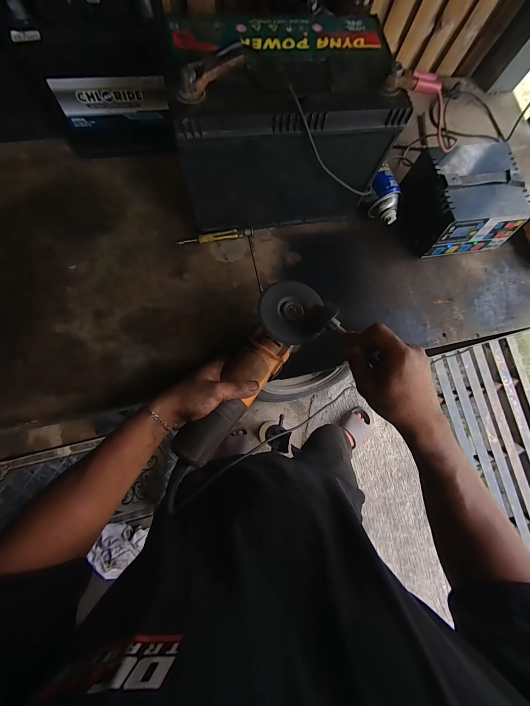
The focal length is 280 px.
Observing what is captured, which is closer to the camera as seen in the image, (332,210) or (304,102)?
(304,102)

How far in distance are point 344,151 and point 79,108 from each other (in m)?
0.423

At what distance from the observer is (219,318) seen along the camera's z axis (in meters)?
0.476

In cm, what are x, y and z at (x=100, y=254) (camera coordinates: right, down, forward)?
(-28.1, -16.8, 48.2)

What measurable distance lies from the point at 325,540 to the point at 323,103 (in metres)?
0.504

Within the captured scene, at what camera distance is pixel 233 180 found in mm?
411

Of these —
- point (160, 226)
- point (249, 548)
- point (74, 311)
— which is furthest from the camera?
point (160, 226)

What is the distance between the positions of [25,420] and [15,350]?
0.107 m

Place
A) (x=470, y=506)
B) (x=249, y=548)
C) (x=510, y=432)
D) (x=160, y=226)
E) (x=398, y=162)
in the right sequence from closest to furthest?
(x=249, y=548), (x=470, y=506), (x=160, y=226), (x=398, y=162), (x=510, y=432)

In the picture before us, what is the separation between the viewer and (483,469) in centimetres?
130.5

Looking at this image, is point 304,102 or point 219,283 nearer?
point 304,102

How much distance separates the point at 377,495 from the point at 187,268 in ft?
4.323

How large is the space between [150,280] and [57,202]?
22.0 cm

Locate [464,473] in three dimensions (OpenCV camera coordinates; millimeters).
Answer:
(217, 132, 307)

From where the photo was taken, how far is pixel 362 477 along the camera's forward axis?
130.9 centimetres

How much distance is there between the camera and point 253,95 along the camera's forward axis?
0.333 meters

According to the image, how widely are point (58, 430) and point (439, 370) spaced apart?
181.8cm

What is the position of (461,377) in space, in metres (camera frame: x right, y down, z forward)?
(0.955, 0.119, 1.371)

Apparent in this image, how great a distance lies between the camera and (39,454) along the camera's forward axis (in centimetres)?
128.1

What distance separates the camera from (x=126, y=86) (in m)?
0.435

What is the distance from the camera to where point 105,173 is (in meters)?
0.517

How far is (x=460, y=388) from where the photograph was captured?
1365 millimetres
